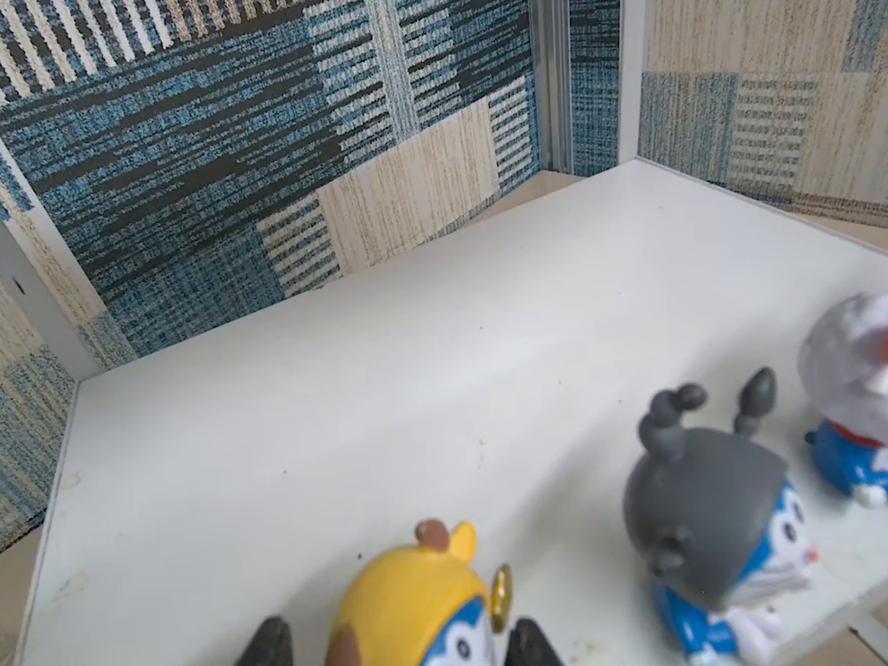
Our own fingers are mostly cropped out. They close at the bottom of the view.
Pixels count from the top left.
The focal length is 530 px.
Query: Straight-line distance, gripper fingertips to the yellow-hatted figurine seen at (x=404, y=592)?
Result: 17mm.
